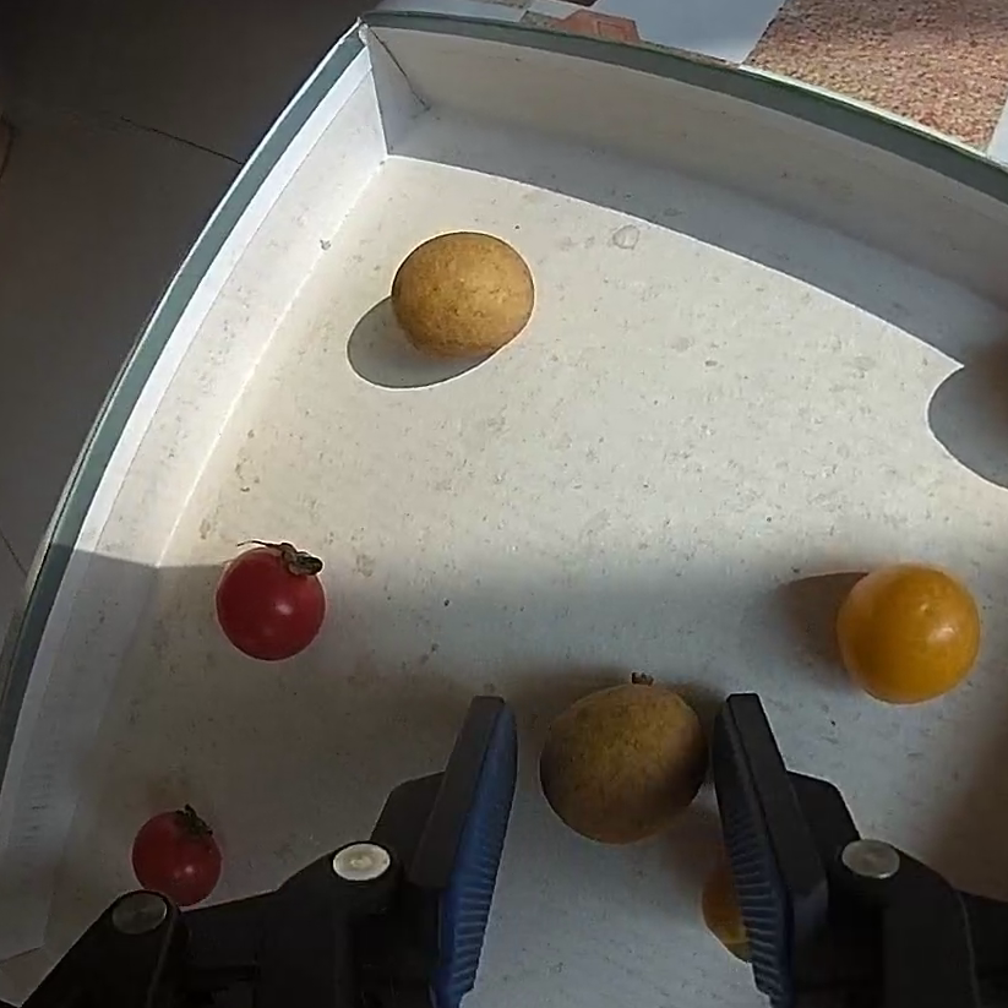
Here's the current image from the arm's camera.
Is pulling the yellow tomato at <909, 632> to the left in the photo a way to move it away from the tan longan? Answer in JSON.
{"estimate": "no"}
Which of the tan longan or the yellow tomato at <909, 632> would come nearer the other if slid leftward in the camera's view? Answer in JSON.
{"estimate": "the yellow tomato"}
